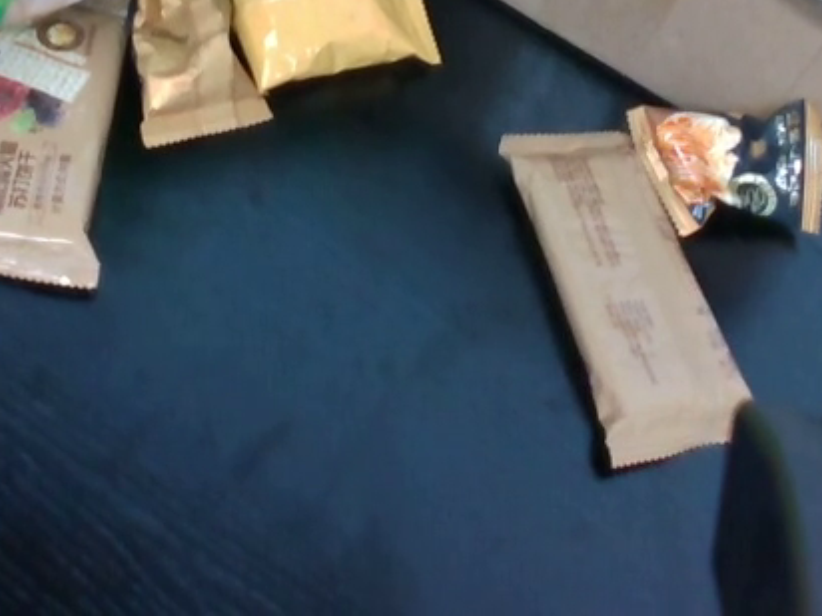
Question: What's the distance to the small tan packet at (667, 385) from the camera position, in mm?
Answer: 442 mm

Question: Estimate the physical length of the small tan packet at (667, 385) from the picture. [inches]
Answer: 5.2 in

